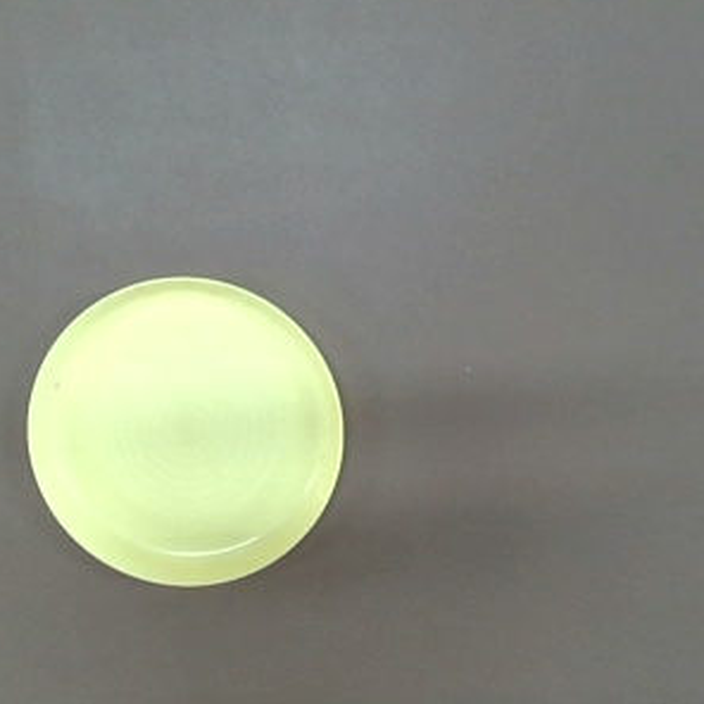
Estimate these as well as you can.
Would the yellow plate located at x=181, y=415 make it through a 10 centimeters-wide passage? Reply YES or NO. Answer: NO
